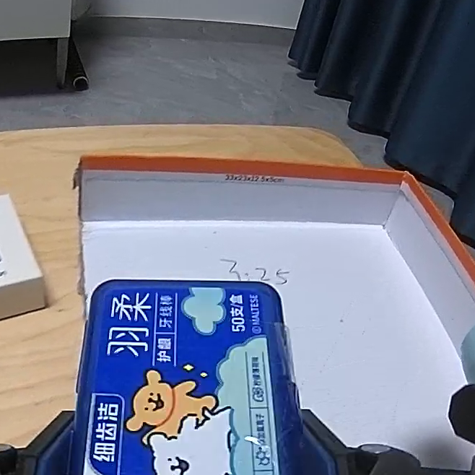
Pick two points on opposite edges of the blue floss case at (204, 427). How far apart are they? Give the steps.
True span ≈ 5.2 cm
Opposite edges: (74, 425), (301, 429)
Apparent span = √((301 - 74)² + (429 - 425)²) = 227 px
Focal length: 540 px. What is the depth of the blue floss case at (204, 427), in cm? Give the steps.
Distance from the camera = focal length · true span / apparent span = 540 · 5.2 / 227 = 12.4 cm
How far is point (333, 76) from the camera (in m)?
1.335
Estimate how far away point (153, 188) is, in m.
0.305
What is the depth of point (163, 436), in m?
0.117
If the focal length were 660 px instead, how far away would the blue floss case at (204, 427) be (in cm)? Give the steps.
Distance from the camera = focal length · true span / apparent span = 660 · 5.2 / 227 = 15.1 cm
